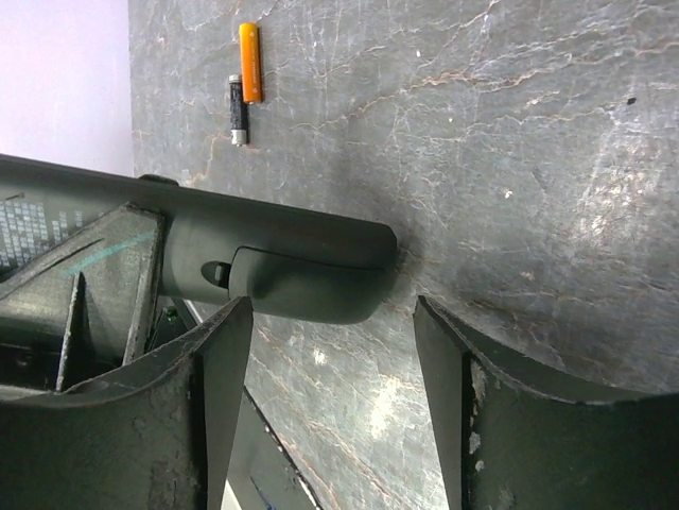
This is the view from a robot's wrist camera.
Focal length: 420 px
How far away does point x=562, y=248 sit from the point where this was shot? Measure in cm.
Roughly 11.8 centimeters.
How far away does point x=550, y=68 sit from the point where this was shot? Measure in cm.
Roughly 11.4 centimeters.
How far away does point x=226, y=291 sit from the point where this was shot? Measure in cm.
Roughly 15.4 centimeters.
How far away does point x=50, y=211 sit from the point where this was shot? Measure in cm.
Roughly 13.5 centimeters.
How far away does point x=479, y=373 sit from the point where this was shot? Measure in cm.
Roughly 8.5 centimeters.
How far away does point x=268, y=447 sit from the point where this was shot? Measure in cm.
Roughly 29.9 centimeters.
